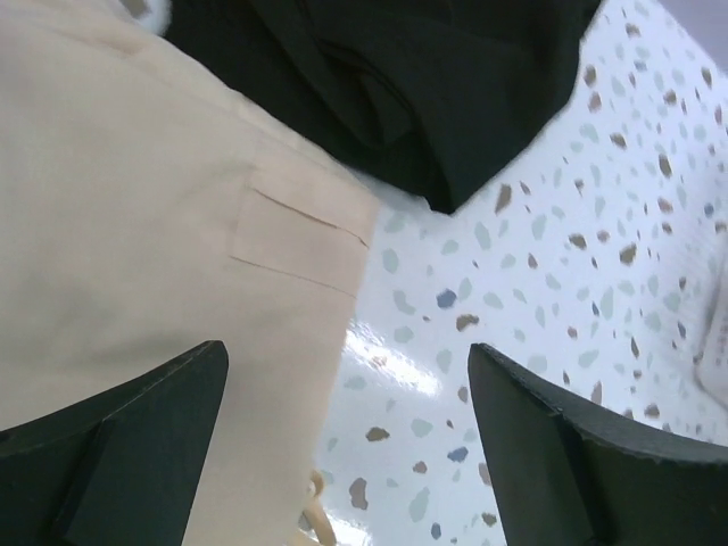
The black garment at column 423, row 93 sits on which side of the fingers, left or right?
Hmm, right.

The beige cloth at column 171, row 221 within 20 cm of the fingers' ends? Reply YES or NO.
YES

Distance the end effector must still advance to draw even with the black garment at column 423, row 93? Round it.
Roughly 14 cm ahead of the tips.

